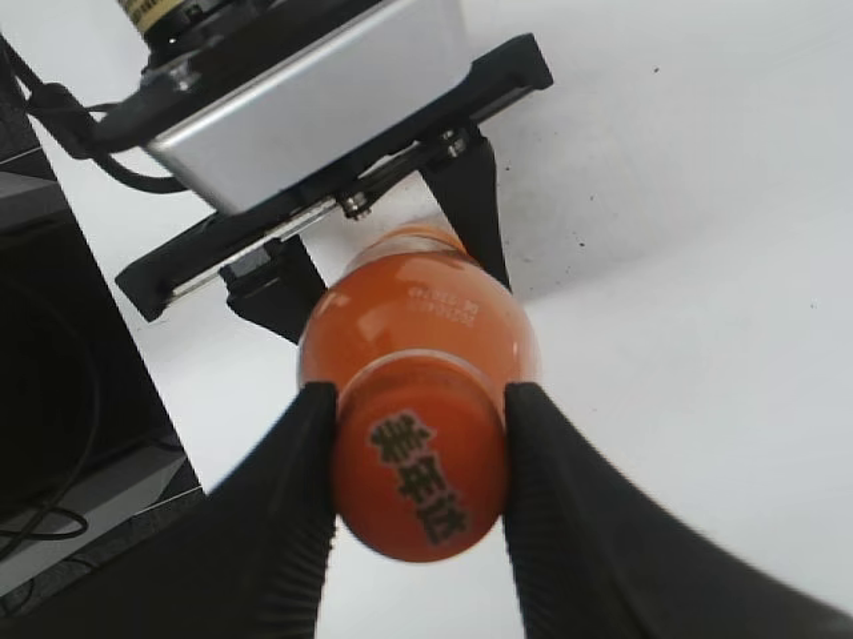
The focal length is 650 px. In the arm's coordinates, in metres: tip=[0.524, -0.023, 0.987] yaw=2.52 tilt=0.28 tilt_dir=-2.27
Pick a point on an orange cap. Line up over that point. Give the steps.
Orange cap: pixel (419, 462)
Going straight down, the gripper lands at: (423, 432)
Error right in the picture ≈ -0.001 m
Error up in the picture ≈ 0.002 m
Picture right, in the arm's axes = (cos(yaw), sin(yaw)) = (cos(2.52), sin(2.52)) = (-0.813, 0.582)
Picture up, in the arm's axes = (-sin(yaw), cos(yaw)) = (-0.582, -0.813)
Move = error right × picture right + error up × picture up = -0.001 × (-0.813, 0.582) + 0.002 × (-0.582, -0.813) = (0.000, -0.002) m
Goal = tip + move = (0.524, -0.023) + (0.000, -0.002) = (0.524, -0.025) m
Length of the move = √(0.000² + (-0.002)²) = 0.002 m
Lined up to begin with (within 0.02 m)? 0.002 < 0.02, so yes
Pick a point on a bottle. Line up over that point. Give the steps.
Bottle: pixel (419, 338)
Going straight down, the gripper lands at: (423, 432)
Error right in the picture ≈ 0.000 m
Error up in the picture ≈ 0.012 m
Picture right, in the arm's axes = (cos(yaw), sin(yaw)) = (cos(2.52), sin(2.52)) = (-0.813, 0.582)
Picture up, in the arm's axes = (-sin(yaw), cos(yaw)) = (-0.582, -0.813)
Move = error right × picture right + error up × picture up = 0.000 × (-0.813, 0.582) + 0.012 × (-0.582, -0.813) = (-0.007, -0.010) m
Goal = tip + move = (0.524, -0.023) + (-0.007, -0.010) = (0.517, -0.033) m
Length of the move = √((-0.007)² + (-0.010)²) = 0.012 m
Lined up to begin with (within 0.02 m)? 0.012 < 0.02, so yes
